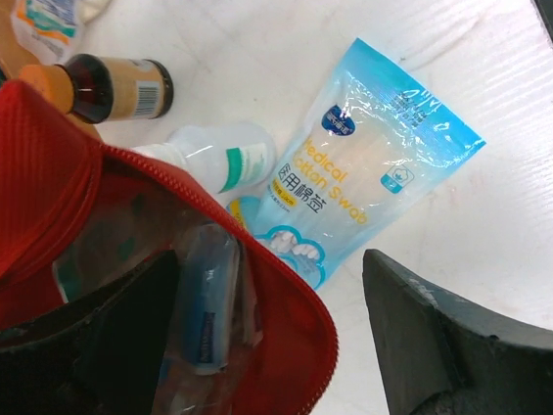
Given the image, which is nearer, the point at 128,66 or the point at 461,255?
the point at 461,255

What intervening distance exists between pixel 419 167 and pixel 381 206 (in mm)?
33

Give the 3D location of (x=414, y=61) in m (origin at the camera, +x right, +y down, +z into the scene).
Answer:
(0.078, -0.083, 0.215)

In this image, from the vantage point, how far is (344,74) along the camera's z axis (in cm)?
22.7

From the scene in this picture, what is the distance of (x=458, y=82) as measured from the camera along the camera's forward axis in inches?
8.21

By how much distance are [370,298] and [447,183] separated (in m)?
0.119

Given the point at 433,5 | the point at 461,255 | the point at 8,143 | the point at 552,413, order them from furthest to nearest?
1. the point at 461,255
2. the point at 433,5
3. the point at 8,143
4. the point at 552,413

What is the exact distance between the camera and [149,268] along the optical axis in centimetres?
11.8

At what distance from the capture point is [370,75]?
0.220 metres

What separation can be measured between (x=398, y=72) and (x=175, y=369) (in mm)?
188

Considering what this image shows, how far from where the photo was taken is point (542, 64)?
7.51 inches

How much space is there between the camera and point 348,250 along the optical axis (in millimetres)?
259

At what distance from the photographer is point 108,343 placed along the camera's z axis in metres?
0.085

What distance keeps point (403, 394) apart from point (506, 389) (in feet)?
0.168

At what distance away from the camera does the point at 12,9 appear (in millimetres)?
332

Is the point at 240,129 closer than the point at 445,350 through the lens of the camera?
No

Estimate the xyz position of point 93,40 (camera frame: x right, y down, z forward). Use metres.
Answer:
(-0.151, -0.138, 0.312)

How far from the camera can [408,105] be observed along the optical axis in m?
0.218

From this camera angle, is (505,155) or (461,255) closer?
(505,155)

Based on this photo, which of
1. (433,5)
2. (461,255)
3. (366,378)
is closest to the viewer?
(433,5)

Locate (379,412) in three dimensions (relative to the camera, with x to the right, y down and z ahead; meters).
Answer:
(0.078, 0.156, 0.288)

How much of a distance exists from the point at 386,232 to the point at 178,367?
0.531 ft

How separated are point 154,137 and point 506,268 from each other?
270 millimetres
